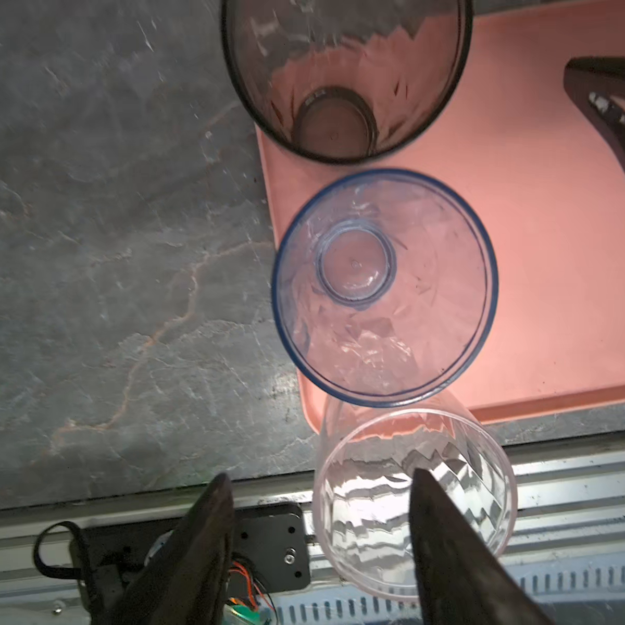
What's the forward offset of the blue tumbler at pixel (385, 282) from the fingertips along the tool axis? That'd be 64 mm.
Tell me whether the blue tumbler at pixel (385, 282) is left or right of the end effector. My answer: right.
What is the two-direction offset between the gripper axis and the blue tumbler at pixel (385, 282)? Shift 26 mm right and 31 mm up.
